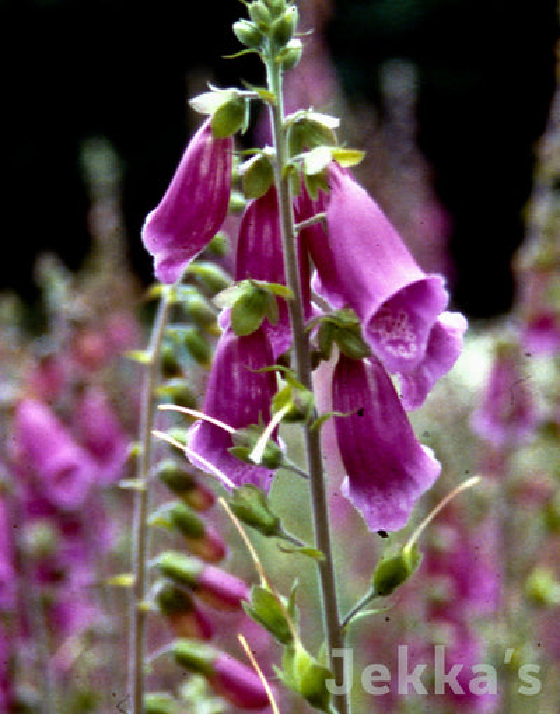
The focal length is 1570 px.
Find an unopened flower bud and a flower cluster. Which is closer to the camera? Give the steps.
Unopened flower bud: pixel (205, 580), depth ≈ 40.0 cm
Flower cluster: pixel (340, 287), depth ≈ 30.9 cm
Compare the depths: 30.9 < 40.0
Closer to the camera: flower cluster
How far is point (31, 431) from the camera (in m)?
0.557
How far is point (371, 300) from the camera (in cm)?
29.9
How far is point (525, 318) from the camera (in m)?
0.573
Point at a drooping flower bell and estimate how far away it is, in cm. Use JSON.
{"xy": [384, 287], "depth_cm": 30.0}
